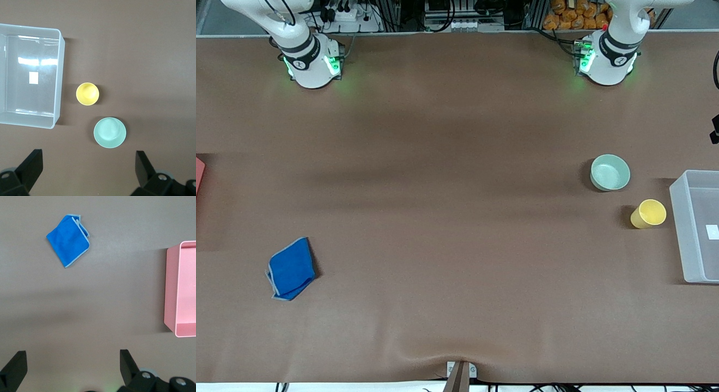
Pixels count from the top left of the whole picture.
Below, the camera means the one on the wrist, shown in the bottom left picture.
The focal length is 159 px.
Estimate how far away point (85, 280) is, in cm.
61.6
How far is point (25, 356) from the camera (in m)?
0.146
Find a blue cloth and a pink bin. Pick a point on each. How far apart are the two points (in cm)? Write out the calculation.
Blue cloth: pixel (68, 240), depth ≈ 57.5 cm
Pink bin: pixel (171, 289), depth ≈ 56.5 cm
Difference across the image ≈ 41.3 cm
Depth difference = 57.5 − 56.5 = 1.0 cm
Distance = √(difference across the image² + depth difference²) = √(41.3² + 1.0²) = 41.3 cm
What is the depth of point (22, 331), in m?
0.658
